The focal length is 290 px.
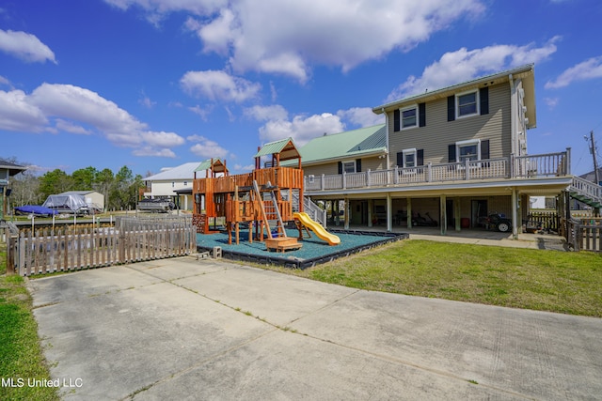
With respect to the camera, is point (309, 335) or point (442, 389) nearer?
point (442, 389)

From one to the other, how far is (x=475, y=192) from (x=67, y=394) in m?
17.6

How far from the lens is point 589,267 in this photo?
26.2 ft

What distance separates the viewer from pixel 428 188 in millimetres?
15367

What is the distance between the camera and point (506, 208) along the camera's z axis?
17812 millimetres

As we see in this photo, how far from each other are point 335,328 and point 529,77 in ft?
64.8

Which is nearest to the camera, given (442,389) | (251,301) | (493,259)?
(442,389)

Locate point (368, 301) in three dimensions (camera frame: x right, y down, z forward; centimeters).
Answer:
(125, 189, 538)

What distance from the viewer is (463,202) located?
19.6 m

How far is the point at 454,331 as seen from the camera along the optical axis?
4.06 meters

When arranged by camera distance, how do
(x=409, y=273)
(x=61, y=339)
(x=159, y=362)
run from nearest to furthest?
(x=159, y=362), (x=61, y=339), (x=409, y=273)

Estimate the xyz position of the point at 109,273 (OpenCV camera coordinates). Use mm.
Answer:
(-5214, 1999, 7859)

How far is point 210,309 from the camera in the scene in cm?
500

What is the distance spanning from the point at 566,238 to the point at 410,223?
854 centimetres

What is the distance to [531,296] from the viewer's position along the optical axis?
18.5ft

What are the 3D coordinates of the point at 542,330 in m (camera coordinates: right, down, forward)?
(3.44, 1.85, 4.11)

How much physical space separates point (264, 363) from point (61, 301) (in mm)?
4734

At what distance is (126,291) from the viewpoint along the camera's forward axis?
612 centimetres

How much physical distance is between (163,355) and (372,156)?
20408mm

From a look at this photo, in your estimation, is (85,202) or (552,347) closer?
(552,347)

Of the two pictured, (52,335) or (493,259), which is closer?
(52,335)

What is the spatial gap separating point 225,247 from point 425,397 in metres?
10.1

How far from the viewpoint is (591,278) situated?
22.4 feet
